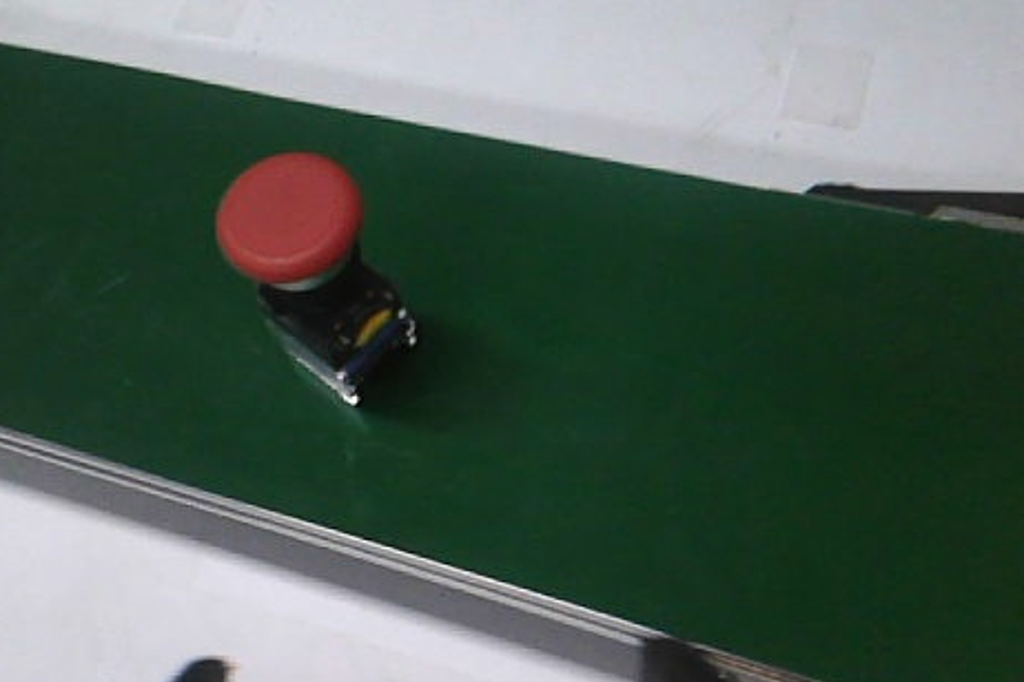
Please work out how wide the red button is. approximately 3.8 cm
